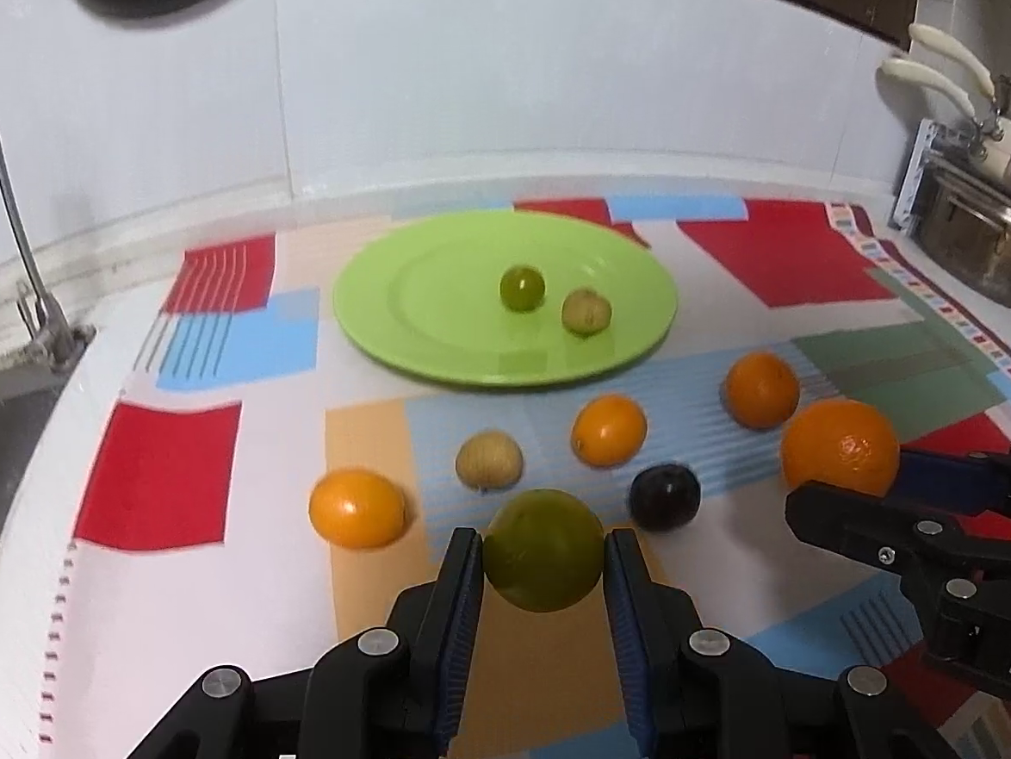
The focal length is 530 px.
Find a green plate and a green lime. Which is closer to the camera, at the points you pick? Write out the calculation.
Green plate: at (417, 300), depth ≈ 33.0 cm
Green lime: at (546, 545), depth ≈ 11.1 cm
Comparison: 11.1 < 33.0
Closer to the camera: green lime
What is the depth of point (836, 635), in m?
0.176
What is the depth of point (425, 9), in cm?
31.8
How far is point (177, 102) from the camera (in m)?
0.295
